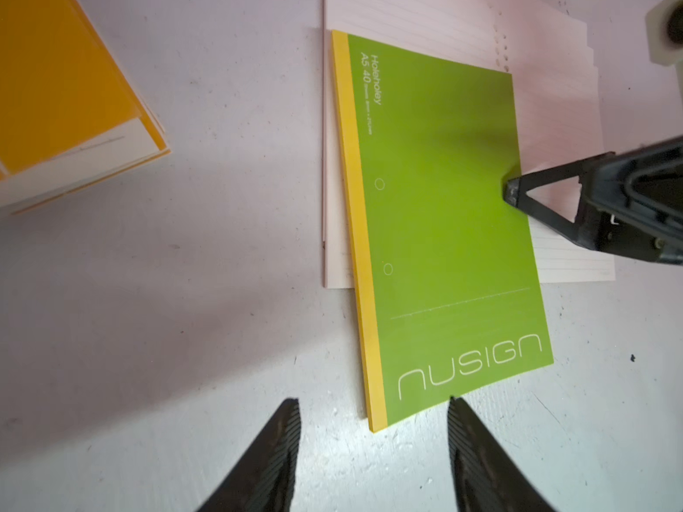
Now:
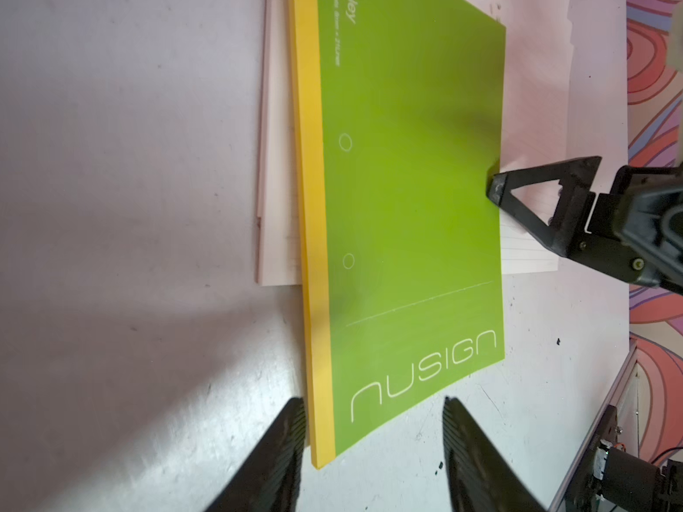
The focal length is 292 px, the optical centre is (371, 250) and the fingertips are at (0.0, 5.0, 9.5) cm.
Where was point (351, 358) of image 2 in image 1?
[395, 346]
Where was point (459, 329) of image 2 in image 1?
[498, 331]
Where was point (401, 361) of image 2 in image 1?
[441, 355]
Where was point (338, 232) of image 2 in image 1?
[378, 248]
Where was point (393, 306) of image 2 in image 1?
[429, 307]
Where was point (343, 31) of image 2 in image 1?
[373, 112]
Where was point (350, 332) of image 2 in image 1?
[393, 325]
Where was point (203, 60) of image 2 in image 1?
[287, 147]
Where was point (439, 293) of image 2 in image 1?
[472, 297]
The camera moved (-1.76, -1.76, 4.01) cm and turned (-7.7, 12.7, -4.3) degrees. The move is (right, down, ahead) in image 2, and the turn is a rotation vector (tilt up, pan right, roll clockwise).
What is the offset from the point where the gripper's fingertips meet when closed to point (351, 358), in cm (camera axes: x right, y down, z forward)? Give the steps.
Match in image 1: (395, 346)
Lens distortion: small
Corrected for the turn = (395, 346) rotated by (7.7, -12.7, 4.3) degrees = (325, 304)
Parallax in y = 304 - 358 = -54 px
Pixels from centre = 304 - 250 = 54 px
Depth = (focal length * move down - pixels from centre * move ahead) / parallax = (292 * (-1.76) - 54 * 4.01) / (-54) = (-513.92 - 216.54) / (-54) = -730.46 / (-54) = 13.5 cm
Right of the camera ~ -0.9 cm
Down from the camera ~ 4.7 cm
Offset = (right, down, depth) - fingertips = (-0.9, 4.7, 13.5) - (0.0, 5.0, 9.5) = (-0.9, -0.3, 4.0) cm
Between the fingers? no
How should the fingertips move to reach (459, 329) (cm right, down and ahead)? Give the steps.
Match in image 1: (498, 331)
Lens distortion: small
Corrected for the turn = (498, 331) rotated by (7.7, -12.7, 4.3) degrees = (420, 292)
Parallax in x = 420 - 459 = -39 px
Pixels from centre = 420 - 371 = 49 px
Depth = (focal length * move right - pixels from centre * move ahead) / parallax = (292 * (-1.76) - 49 * 4.01) / (-39) = (-513.92 - 196.49) / (-39) = -710.41 / (-39) = 18.2 cm
Right of the camera ~ 5.5 cm
Down from the camera ~ 4.6 cm
Offset = (right, down, depth) - fingertips = (5.5, 4.6, 18.2) - (0.0, 5.0, 9.5) = (5.5, -0.4, 8.7) cm
Between the fingers? no
